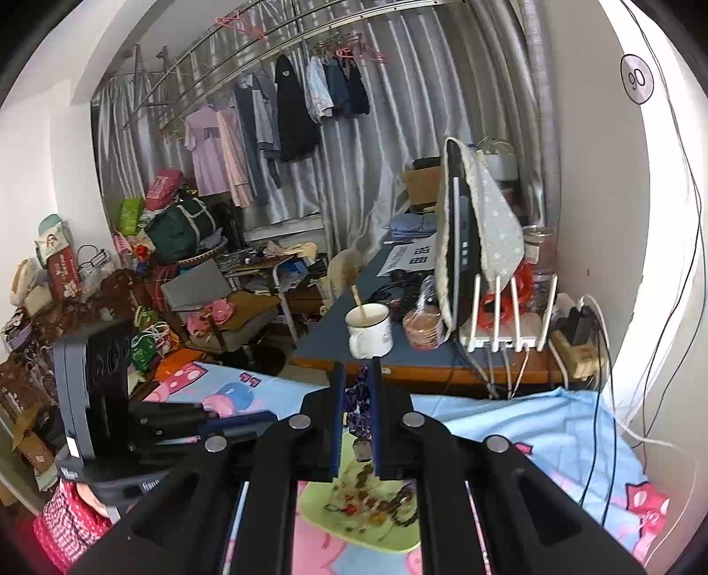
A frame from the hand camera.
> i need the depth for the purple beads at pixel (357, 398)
Approximately 0.11 meters
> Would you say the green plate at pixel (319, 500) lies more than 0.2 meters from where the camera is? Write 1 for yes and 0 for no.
1
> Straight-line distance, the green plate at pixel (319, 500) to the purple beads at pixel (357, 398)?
Approximately 0.31 meters
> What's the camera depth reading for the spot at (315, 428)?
Approximately 0.08 meters
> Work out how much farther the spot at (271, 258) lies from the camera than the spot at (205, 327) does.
Approximately 0.30 meters
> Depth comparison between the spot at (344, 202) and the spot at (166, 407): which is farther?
The spot at (344, 202)
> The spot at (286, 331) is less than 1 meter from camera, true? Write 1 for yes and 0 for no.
0
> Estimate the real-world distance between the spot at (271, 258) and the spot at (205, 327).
Approximately 0.66 meters
